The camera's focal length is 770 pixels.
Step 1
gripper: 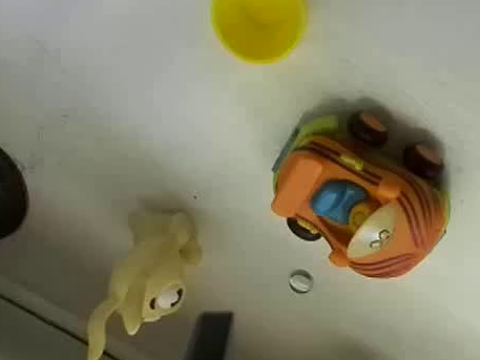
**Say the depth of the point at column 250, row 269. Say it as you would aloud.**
sixty centimetres

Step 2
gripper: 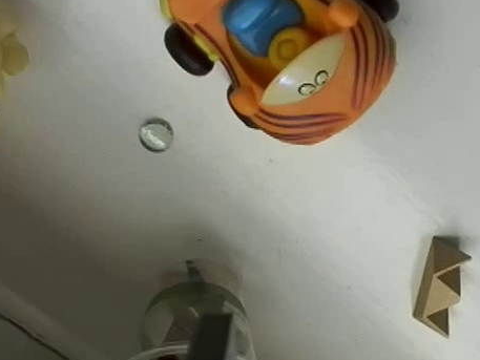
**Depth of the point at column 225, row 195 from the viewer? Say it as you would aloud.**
forty-five centimetres

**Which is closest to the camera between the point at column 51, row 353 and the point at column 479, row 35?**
the point at column 479, row 35

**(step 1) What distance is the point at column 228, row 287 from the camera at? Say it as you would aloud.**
sixty-one centimetres

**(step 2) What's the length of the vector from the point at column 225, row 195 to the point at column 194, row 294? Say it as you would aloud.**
six centimetres

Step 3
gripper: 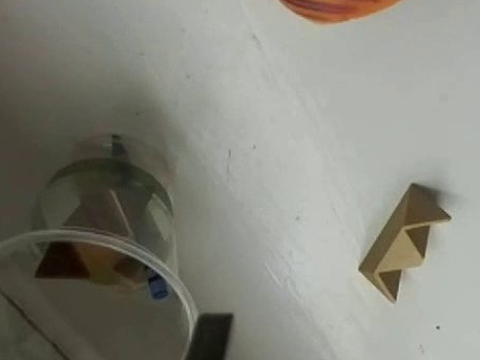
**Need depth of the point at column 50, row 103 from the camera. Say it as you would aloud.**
thirty-seven centimetres

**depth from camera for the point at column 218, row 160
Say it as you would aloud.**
thirty-nine centimetres

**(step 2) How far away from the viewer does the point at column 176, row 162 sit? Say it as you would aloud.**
forty-four centimetres

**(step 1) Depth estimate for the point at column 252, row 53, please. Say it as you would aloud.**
fifty centimetres

